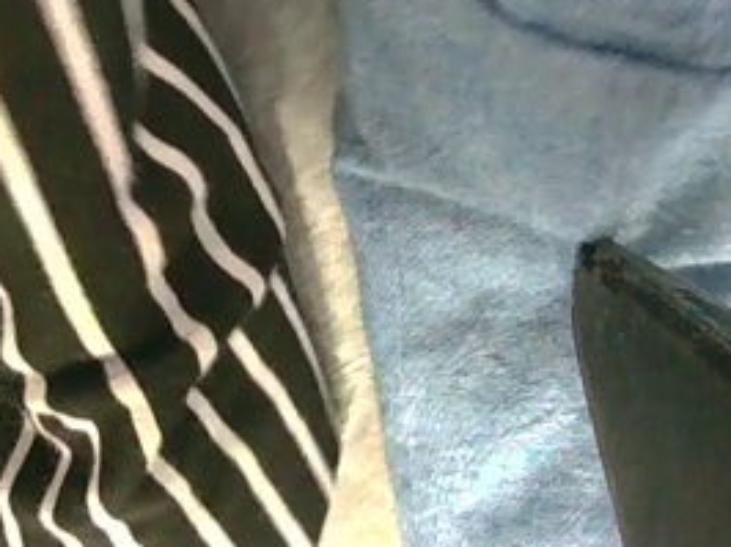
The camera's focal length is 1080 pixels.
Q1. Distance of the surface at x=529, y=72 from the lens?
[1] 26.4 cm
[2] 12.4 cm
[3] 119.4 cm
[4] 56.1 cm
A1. 2

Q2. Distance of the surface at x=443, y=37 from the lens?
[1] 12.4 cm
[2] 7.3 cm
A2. 1

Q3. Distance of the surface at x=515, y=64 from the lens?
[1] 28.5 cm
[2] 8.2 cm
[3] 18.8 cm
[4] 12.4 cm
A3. 4

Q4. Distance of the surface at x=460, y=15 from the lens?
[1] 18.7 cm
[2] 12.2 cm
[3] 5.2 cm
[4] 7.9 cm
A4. 2

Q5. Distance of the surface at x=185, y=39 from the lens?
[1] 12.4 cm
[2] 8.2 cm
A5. 1

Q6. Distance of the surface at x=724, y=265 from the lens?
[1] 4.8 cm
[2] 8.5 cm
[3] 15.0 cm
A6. 3

